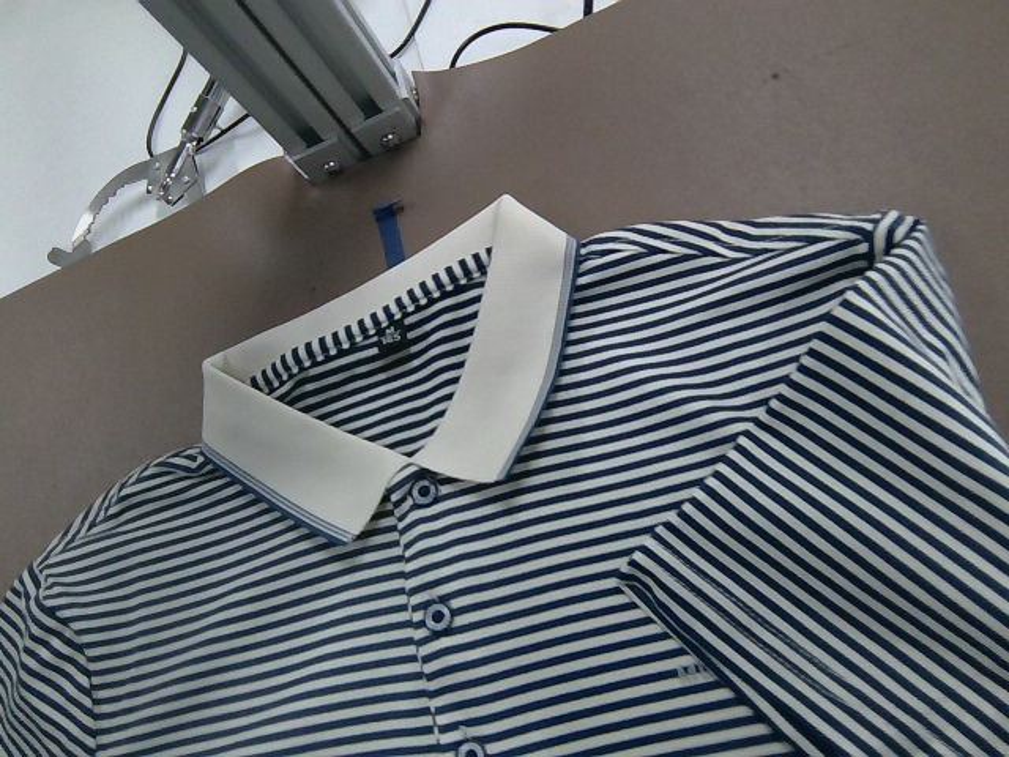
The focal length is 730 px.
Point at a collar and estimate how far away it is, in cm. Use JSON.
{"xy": [327, 477], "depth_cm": 31.2}
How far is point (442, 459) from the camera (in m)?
0.296
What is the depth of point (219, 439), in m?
0.331
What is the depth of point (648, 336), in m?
0.293
